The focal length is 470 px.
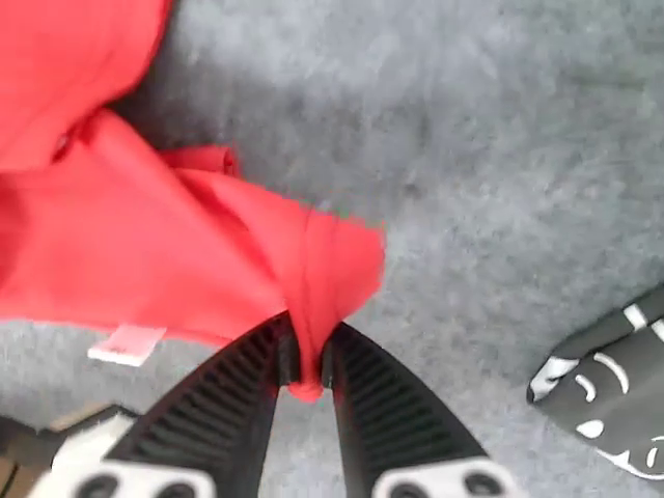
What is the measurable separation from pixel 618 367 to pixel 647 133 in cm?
9.2

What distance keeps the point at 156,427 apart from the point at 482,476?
0.057 m

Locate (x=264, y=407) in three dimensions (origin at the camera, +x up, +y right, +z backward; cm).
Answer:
(-3.4, -1.7, -10.2)

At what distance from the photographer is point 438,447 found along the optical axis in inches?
3.31

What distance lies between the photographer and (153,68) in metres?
0.163

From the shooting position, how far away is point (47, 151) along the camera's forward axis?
0.521ft

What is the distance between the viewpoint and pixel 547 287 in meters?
0.196

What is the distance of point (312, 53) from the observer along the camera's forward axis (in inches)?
6.16

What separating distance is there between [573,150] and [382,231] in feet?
0.245

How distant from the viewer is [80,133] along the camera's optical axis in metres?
0.156

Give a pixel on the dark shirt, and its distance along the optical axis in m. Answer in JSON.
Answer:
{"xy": [607, 389], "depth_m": 0.193}

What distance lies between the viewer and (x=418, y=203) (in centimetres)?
18.1

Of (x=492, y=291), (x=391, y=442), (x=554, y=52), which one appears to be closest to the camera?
(x=391, y=442)

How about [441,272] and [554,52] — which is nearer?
[554,52]

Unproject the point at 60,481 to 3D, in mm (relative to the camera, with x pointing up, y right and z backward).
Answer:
(-35, -42, -70)

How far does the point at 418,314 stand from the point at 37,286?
16.7cm

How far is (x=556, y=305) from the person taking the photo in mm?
200

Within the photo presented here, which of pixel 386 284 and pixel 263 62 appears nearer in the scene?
pixel 263 62
